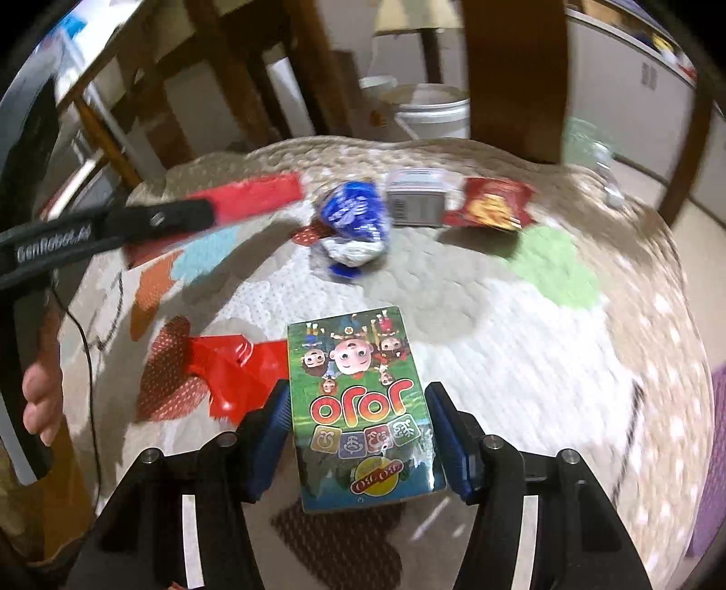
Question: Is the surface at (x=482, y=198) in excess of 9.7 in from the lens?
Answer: no

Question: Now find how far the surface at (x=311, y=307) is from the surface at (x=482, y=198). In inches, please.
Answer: 5.7

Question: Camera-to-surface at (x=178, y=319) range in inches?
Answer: 8.2

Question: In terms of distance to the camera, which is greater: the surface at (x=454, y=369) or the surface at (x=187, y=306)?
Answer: surface at (x=187, y=306)

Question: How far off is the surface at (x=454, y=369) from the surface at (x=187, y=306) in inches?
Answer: 8.7

